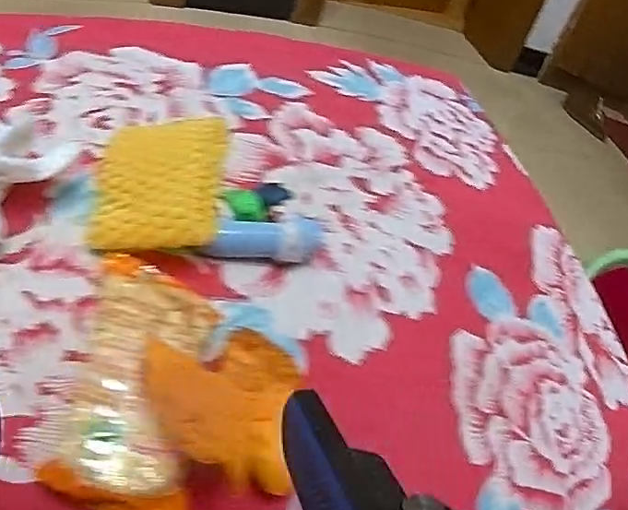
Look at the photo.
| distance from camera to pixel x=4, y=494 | 15 cm. |
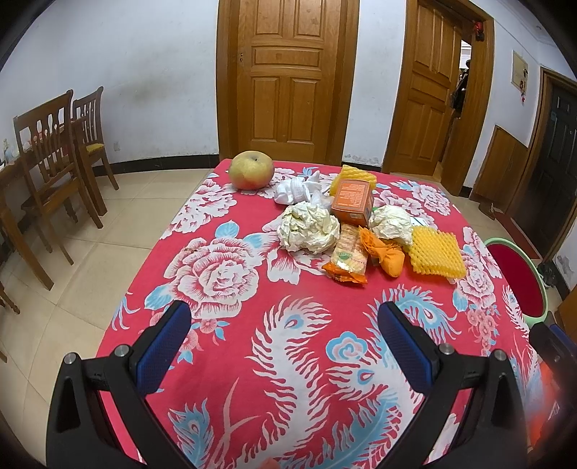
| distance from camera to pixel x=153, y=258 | 24 cm. |
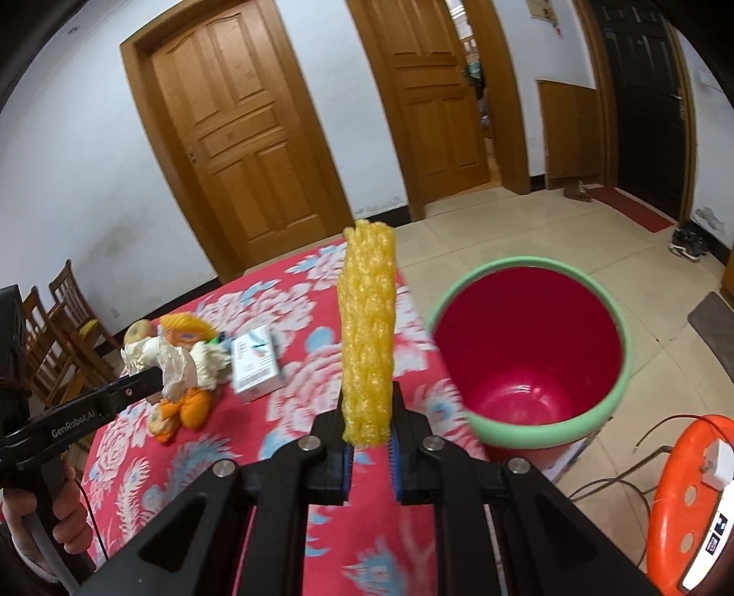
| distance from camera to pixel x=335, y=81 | 111 cm. |
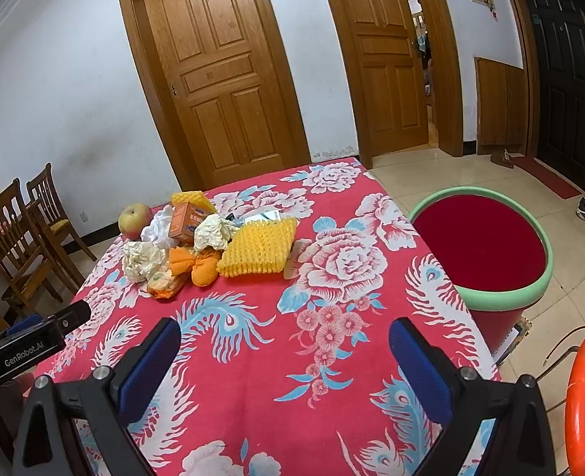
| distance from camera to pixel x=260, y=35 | 134 cm. |
